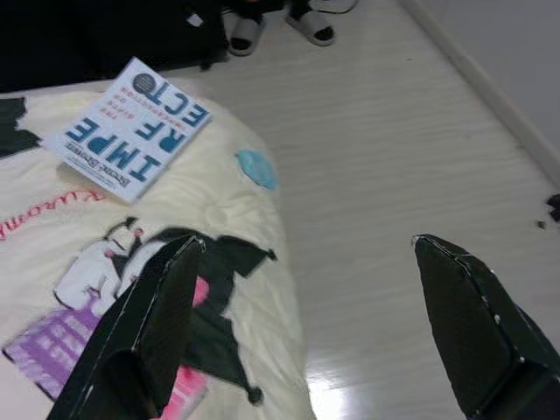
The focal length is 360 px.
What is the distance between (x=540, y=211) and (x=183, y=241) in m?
1.100

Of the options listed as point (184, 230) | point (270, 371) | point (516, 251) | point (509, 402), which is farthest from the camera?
point (516, 251)

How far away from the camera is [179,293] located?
0.300ft

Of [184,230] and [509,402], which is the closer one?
[509,402]

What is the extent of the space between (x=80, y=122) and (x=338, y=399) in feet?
2.256

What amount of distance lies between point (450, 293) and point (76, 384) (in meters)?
0.083

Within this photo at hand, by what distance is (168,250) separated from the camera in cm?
9.7

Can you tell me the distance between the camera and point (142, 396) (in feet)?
0.242

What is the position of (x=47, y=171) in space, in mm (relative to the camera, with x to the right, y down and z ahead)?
(-318, -51, 481)

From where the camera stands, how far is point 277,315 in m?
0.391

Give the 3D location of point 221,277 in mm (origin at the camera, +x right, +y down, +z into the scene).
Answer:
(-67, 73, 383)

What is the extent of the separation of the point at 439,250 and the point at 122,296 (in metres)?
0.080

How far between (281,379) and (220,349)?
0.065 meters

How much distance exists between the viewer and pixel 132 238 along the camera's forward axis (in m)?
0.396

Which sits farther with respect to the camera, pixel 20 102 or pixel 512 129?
pixel 512 129

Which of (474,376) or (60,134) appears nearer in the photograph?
(474,376)

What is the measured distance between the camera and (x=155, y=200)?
445 millimetres

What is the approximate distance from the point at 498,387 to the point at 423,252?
45 mm

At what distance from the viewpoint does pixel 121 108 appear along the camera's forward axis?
1.706 ft

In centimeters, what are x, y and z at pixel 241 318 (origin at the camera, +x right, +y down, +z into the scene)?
(-4.3, 10.8, 35.8)

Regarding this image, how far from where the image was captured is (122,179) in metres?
0.464

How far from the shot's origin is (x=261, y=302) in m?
0.387

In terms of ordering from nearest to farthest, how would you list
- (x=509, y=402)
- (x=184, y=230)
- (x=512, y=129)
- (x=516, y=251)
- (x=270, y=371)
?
1. (x=509, y=402)
2. (x=270, y=371)
3. (x=184, y=230)
4. (x=516, y=251)
5. (x=512, y=129)
